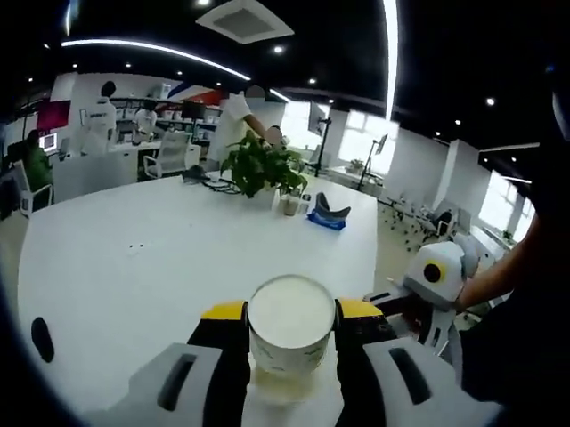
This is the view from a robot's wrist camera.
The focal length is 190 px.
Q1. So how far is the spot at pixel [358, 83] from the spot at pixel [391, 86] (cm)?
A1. It comes to 140.7 centimetres.

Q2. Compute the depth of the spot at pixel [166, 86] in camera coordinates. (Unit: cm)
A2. 355.5 centimetres from the camera.

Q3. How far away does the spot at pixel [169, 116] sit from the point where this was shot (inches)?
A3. Somewhere near 159.2 inches.

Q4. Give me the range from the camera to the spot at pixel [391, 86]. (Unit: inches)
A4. Roughly 95.2 inches from the viewpoint.

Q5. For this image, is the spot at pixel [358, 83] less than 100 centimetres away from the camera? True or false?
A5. False

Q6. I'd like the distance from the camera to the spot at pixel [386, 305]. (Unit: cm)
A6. Estimated at 19.2 centimetres.

